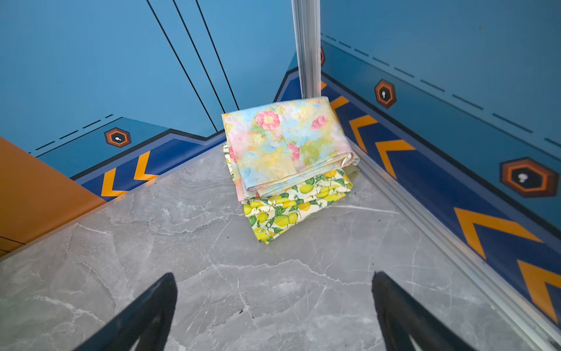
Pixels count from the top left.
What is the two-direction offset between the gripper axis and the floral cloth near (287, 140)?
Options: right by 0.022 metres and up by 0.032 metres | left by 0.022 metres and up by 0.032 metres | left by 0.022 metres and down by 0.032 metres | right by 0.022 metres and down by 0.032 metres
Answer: right by 0.022 metres and down by 0.032 metres
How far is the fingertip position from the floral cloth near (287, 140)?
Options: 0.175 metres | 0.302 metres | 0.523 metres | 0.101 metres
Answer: 0.302 metres
